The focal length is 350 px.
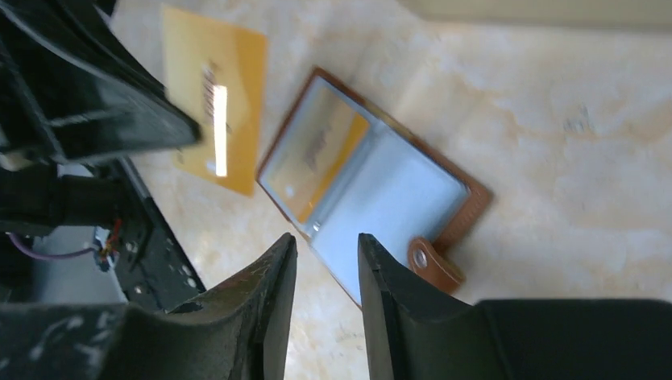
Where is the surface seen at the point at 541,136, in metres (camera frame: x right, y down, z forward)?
(0.099, -0.026, 0.167)

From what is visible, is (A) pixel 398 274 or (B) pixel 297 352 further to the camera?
(B) pixel 297 352

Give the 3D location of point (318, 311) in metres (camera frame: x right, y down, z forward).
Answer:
(-0.012, 0.085, 0.243)

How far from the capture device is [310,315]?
0.813ft

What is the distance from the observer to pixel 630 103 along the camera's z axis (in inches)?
5.78

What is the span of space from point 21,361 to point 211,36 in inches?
5.82

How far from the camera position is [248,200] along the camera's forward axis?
0.991ft

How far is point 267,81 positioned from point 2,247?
706 mm

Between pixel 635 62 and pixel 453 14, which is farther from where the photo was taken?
pixel 453 14

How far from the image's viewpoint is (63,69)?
17.9 cm

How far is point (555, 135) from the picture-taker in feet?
0.536

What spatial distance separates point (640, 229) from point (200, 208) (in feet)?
1.094

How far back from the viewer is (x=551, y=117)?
16.5cm

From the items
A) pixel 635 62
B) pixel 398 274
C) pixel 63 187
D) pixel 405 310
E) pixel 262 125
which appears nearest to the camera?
pixel 405 310

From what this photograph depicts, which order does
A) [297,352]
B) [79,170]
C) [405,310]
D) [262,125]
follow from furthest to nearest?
[79,170] → [262,125] → [297,352] → [405,310]

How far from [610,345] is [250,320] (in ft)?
0.190

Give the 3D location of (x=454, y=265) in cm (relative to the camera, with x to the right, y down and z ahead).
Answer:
(6.4, 4.0, 18.6)

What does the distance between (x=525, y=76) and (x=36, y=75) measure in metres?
0.248

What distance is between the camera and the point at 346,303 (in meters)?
0.230

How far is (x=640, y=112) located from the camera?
0.474ft

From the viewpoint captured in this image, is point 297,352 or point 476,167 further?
point 297,352

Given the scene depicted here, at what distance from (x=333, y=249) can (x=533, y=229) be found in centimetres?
11.6

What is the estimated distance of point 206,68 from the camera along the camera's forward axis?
16.0 cm
